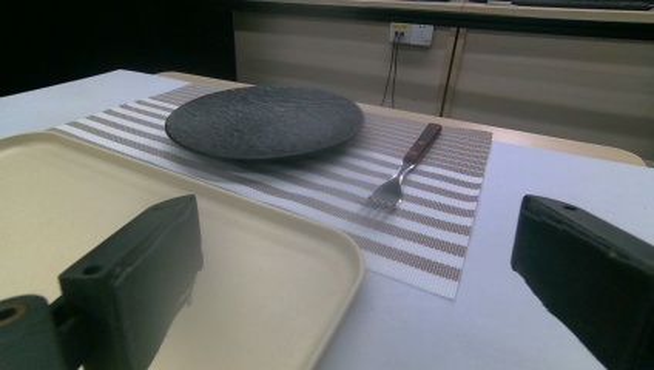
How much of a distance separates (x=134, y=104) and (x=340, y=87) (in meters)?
1.193

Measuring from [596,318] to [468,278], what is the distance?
13.5 cm

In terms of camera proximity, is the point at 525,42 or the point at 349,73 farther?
the point at 349,73

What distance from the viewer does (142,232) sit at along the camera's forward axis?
0.070 metres

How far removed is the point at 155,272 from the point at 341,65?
154.4 centimetres

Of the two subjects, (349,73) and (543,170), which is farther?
(349,73)

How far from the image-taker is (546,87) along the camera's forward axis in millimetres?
1261

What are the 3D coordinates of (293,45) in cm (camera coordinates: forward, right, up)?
(154.1, -14.9, 64.1)

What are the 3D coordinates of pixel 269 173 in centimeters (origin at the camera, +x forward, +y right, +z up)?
(30.1, -5.1, 1.0)

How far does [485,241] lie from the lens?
227mm

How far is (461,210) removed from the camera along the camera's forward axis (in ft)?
0.841

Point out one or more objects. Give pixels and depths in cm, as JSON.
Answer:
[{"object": "fork", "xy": [404, 165], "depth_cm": 31.1}, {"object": "dark round plate", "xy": [262, 121], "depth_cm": 38.8}]

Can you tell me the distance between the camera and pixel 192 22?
113.3 centimetres

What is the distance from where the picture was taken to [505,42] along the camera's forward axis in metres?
1.258

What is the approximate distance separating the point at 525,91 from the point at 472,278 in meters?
1.366

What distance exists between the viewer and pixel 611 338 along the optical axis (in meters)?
0.066

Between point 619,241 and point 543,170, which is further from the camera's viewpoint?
point 543,170

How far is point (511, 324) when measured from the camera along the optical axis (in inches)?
6.76
